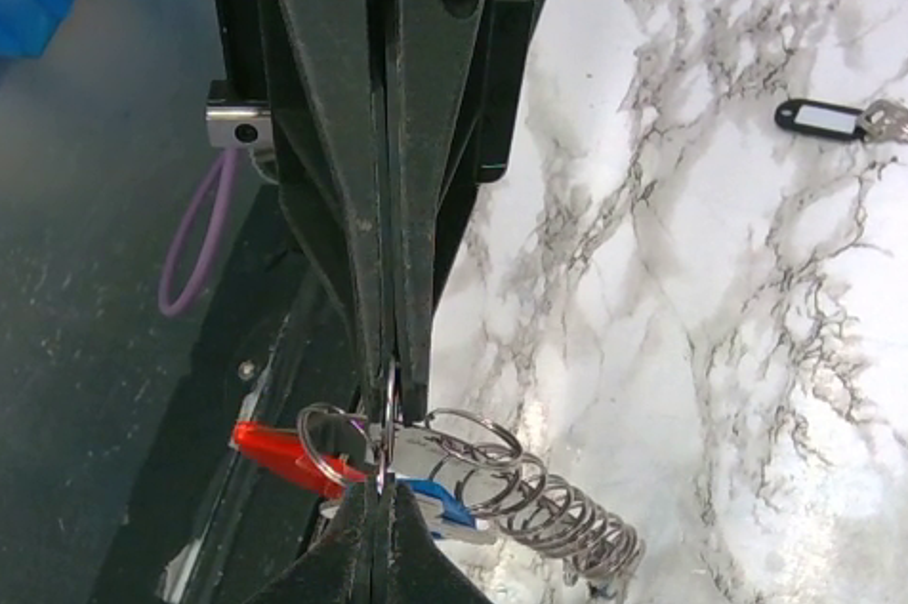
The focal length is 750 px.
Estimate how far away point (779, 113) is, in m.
0.413
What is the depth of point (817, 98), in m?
0.411
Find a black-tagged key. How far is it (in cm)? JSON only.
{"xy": [805, 117], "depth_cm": 40.5}
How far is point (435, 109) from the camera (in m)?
0.140
